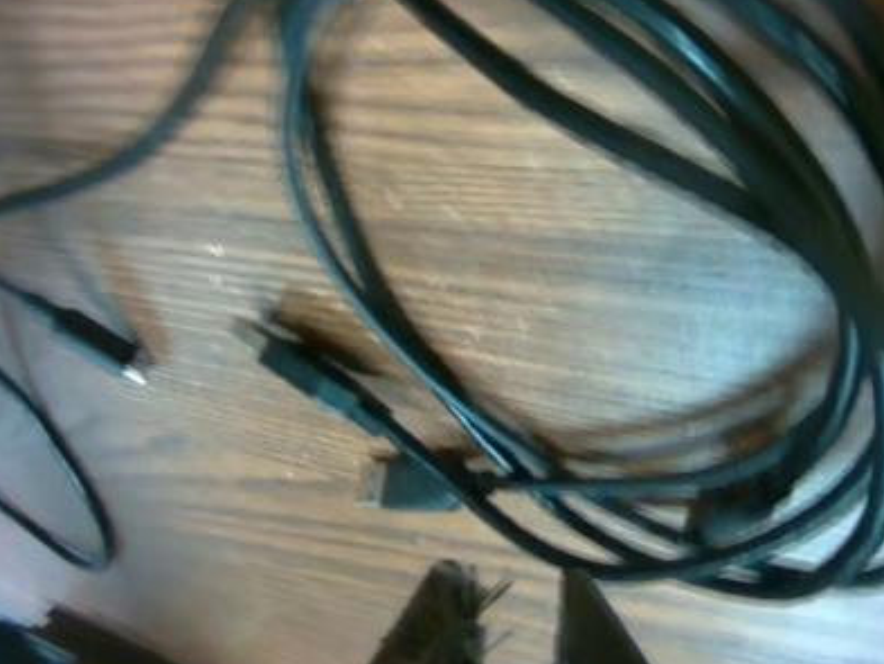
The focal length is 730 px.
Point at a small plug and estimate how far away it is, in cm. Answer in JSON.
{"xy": [111, 350], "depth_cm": 23.0}
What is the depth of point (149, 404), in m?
0.253
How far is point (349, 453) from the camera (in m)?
0.215
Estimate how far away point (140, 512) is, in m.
0.314
